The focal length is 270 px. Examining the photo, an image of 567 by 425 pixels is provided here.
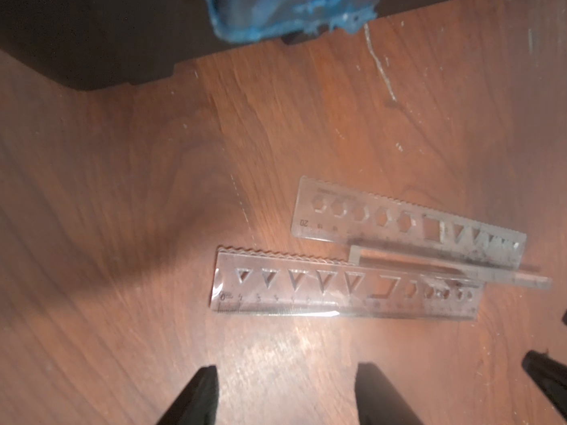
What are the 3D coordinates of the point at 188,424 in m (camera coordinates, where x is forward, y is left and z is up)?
(0.067, 0.023, -0.049)

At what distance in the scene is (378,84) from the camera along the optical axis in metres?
0.159

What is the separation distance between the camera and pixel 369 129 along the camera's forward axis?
0.160 metres

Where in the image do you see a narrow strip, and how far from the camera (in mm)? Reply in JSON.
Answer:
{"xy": [453, 271], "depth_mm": 198}

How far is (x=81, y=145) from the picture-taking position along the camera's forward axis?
0.114 meters

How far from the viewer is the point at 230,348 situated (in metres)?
0.145

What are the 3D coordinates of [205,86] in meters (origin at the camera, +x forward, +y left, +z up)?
(0.128, 0.036, 0.055)

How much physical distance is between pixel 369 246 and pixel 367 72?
0.318 feet

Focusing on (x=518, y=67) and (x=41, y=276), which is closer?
(x=41, y=276)

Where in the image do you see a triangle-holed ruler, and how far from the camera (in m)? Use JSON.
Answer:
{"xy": [344, 292], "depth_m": 0.167}

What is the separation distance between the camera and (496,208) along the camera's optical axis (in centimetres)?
20.8

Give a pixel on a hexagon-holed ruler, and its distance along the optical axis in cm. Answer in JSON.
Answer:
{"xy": [406, 222], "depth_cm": 17.8}

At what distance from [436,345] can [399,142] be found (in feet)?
0.482

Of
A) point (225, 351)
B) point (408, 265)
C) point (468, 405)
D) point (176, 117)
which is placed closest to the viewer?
point (176, 117)

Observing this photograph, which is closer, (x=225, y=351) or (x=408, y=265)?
(x=225, y=351)

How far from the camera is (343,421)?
178 mm

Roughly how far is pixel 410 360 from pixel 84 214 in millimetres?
218

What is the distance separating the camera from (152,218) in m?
0.126

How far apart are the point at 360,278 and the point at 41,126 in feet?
0.563

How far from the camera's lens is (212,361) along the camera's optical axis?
0.469 ft
